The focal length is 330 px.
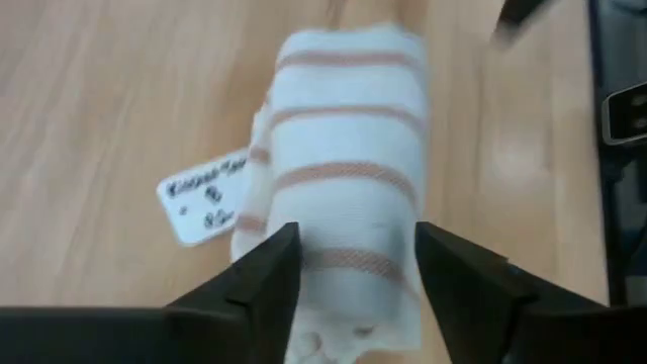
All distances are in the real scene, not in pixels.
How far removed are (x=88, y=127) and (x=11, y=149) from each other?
0.031 meters

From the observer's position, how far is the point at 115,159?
161mm

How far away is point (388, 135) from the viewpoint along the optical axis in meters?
0.120

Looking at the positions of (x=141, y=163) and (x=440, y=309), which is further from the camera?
(x=141, y=163)

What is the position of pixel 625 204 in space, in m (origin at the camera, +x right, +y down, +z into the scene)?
(0.236, 0.016, 0.256)

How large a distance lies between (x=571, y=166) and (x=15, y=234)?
14.28 inches

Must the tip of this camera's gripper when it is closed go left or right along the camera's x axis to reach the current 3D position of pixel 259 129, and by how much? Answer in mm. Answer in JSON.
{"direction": "left", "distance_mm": 38}

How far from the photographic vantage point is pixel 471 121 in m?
0.241

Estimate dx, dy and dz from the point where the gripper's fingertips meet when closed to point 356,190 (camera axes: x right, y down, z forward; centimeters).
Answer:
(0.0, -1.7, 0.0)

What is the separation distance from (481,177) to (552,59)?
0.149m

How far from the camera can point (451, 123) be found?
23.4 centimetres

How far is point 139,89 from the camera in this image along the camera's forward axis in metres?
0.171

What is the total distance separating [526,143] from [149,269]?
27.1cm

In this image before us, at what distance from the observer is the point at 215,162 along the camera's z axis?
17.5 cm

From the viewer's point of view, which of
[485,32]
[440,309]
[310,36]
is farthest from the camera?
[485,32]

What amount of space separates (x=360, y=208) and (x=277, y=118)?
0.159 feet

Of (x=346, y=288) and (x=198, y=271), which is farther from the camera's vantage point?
(x=198, y=271)

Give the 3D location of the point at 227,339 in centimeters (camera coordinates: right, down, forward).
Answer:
(-1.6, 2.5, 5.3)

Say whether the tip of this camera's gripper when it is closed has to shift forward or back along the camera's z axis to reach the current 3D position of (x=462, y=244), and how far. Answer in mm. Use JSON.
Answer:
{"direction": "back", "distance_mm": 24}

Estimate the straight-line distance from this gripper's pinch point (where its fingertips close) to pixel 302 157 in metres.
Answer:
0.035

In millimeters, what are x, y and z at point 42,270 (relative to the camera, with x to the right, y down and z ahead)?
(-125, 38, 143)

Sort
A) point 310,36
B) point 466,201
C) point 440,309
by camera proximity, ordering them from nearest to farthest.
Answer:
point 440,309
point 310,36
point 466,201

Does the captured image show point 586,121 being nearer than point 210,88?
No

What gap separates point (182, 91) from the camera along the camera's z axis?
17.8 centimetres

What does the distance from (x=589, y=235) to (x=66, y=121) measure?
1.171 feet

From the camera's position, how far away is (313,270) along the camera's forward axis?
0.337ft

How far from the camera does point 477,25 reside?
0.869 ft
